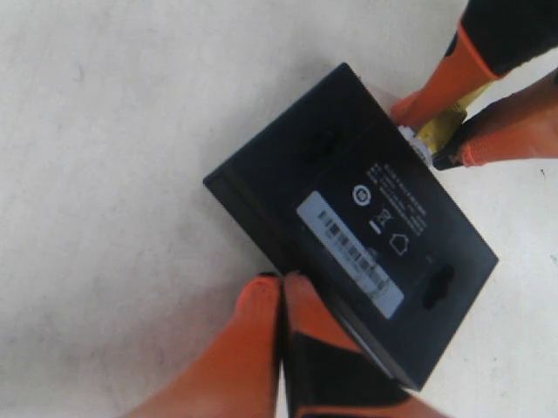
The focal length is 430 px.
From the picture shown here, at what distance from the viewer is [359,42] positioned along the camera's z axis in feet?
0.526

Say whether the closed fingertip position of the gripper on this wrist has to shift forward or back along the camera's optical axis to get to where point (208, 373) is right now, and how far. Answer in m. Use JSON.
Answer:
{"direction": "back", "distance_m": 0.050}

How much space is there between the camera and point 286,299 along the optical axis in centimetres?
10.1

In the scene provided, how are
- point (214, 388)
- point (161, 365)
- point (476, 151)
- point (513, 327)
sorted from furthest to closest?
point (513, 327) > point (476, 151) > point (161, 365) > point (214, 388)

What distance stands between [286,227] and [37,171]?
6.3 centimetres

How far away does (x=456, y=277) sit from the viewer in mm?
128

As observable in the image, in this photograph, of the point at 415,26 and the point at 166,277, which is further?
the point at 415,26

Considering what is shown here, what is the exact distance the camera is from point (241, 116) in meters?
0.133

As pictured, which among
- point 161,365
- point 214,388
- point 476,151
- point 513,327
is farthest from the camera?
point 513,327

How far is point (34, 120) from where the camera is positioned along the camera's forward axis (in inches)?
4.29

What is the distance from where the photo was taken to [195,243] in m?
0.119

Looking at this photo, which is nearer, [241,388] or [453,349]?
[241,388]

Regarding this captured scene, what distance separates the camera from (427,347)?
11.1 centimetres

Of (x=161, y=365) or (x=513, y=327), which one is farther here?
(x=513, y=327)

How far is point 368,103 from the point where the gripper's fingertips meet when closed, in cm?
6.3

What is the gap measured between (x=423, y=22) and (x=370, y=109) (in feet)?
0.244

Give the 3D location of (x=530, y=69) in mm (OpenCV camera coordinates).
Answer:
(120, -57, 206)

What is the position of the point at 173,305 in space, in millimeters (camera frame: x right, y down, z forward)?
(-28, 30, 113)

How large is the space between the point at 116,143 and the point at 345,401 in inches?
3.40

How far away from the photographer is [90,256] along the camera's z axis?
0.352 ft

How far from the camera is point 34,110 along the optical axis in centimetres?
10.9

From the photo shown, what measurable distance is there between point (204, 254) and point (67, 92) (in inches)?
2.20

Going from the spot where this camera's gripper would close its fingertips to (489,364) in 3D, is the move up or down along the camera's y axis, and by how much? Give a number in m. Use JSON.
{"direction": "down", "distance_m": 0.033}

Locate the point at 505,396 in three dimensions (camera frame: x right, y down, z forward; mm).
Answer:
(84, 77, 160)

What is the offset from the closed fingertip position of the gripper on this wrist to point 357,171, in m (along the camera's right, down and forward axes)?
(0.021, -0.037, 0.001)

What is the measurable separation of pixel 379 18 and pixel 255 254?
10.5cm

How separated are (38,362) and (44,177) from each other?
4.3 cm
